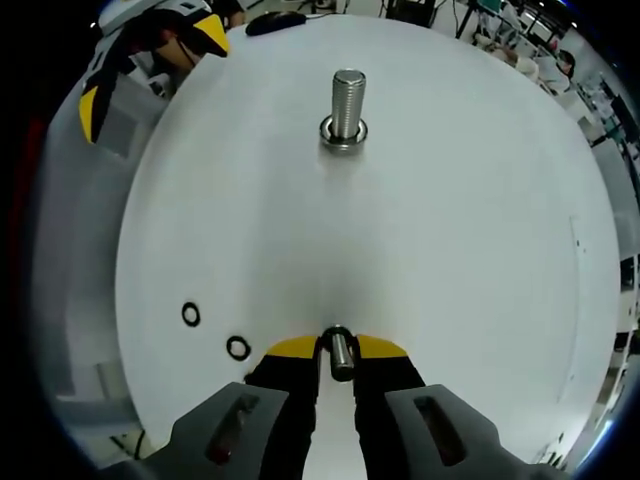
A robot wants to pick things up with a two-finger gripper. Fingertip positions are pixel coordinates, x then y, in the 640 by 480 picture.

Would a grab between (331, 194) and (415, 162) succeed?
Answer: No

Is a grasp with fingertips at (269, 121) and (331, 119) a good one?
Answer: No

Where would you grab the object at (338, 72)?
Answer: [[314, 109], [376, 115]]

